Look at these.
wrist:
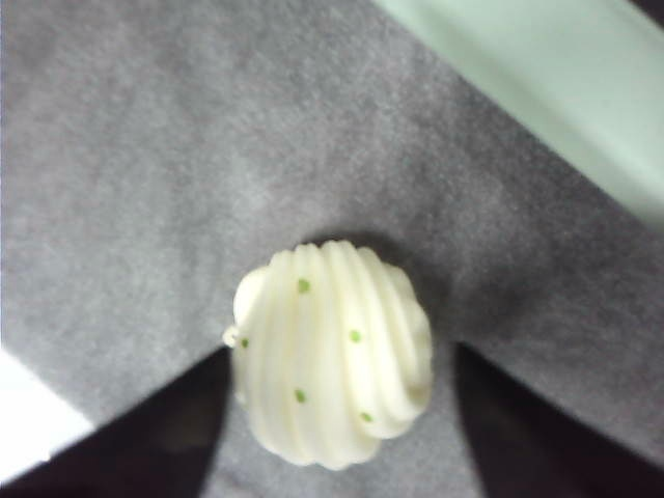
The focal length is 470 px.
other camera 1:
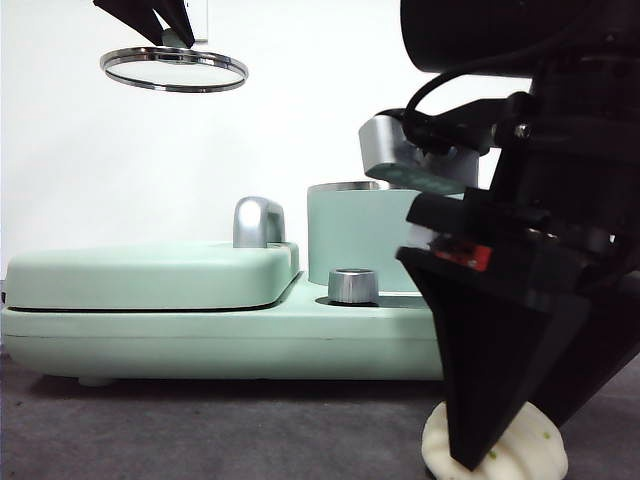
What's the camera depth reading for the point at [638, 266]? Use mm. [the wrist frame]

122 millimeters

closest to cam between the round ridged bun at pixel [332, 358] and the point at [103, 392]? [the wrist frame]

the round ridged bun at pixel [332, 358]

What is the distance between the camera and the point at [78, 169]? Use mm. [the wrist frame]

138 millimeters

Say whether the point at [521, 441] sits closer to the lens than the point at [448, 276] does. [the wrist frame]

yes

